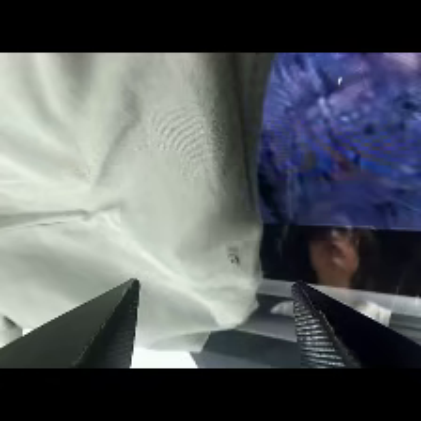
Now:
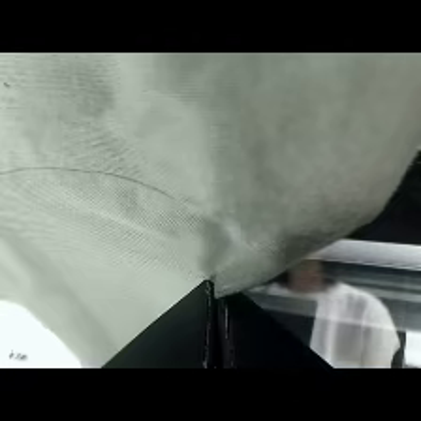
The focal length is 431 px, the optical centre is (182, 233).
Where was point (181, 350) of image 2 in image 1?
on the gripper
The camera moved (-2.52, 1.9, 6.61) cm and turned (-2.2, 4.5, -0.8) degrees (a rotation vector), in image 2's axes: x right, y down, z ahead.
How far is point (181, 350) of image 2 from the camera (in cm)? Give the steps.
In image 1: it moves with the camera, so can't triangulate
Depth ~ 11.0 cm
